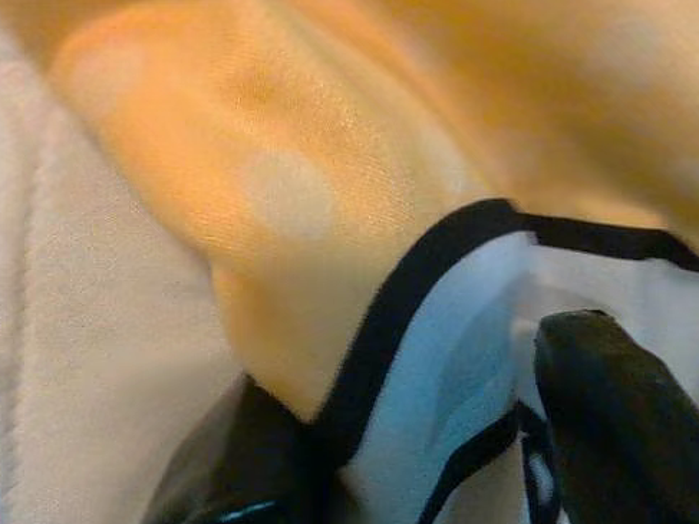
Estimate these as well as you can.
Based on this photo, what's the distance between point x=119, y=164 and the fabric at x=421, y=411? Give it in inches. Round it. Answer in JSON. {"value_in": 2}
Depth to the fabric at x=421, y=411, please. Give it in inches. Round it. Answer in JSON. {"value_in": 3}
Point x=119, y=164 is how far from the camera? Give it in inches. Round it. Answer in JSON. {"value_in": 3}
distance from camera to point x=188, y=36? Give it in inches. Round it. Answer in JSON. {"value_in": 3}
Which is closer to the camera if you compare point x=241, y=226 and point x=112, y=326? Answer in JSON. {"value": "point x=241, y=226"}
